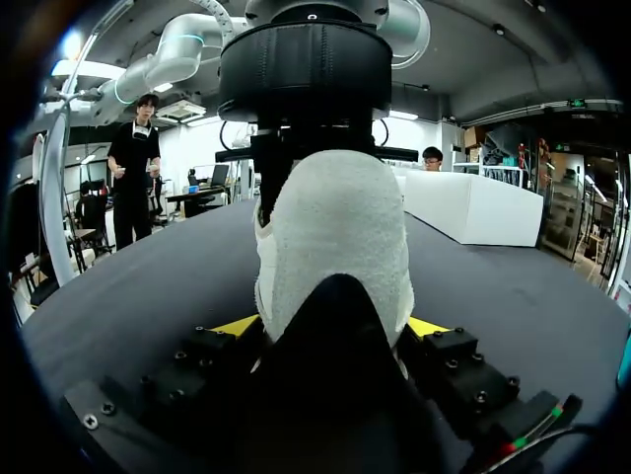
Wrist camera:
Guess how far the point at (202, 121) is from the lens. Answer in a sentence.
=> The camera's distance to the point at (202, 121) comes out to 13.1 feet.
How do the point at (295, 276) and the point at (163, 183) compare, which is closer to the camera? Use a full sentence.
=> In the depth comparison of the point at (295, 276) and the point at (163, 183), the closer one is the point at (295, 276).
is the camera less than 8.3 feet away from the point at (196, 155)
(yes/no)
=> No
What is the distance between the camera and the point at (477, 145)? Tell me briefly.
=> The scene depth at the point at (477, 145) is 10.7 feet.
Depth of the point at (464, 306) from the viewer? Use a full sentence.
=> The camera is separated from the point at (464, 306) by 0.6 feet.
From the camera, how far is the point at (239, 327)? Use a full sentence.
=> In this image, the depth of the point at (239, 327) is roughly 0.3 feet.
